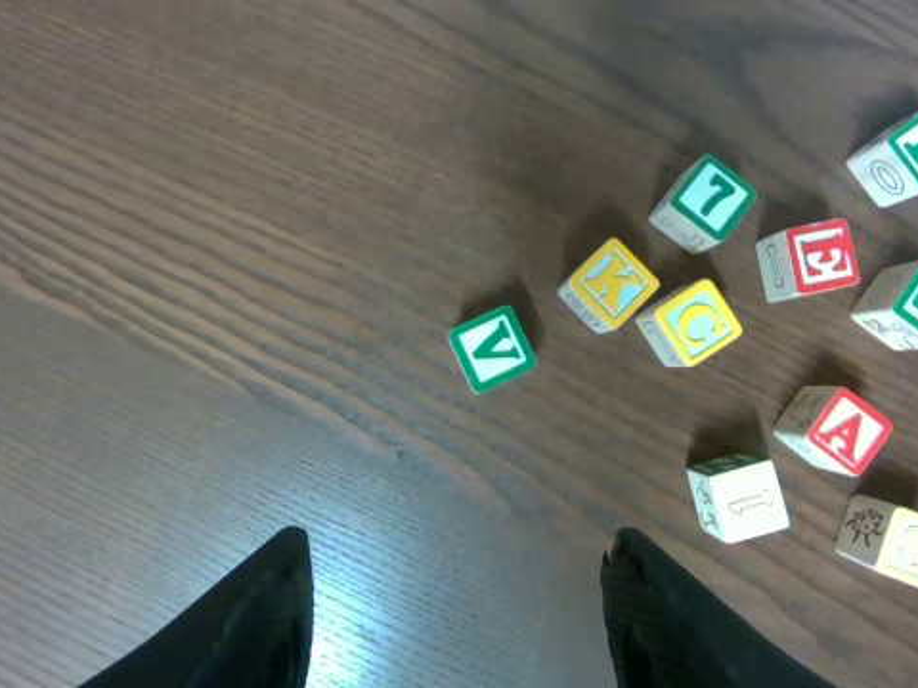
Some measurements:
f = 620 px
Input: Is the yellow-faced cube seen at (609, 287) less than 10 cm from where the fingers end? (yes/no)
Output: No
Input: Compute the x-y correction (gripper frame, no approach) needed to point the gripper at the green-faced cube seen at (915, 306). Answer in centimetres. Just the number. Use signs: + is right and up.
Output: (20, -3)
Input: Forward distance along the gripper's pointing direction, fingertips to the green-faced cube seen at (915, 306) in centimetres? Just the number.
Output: 18
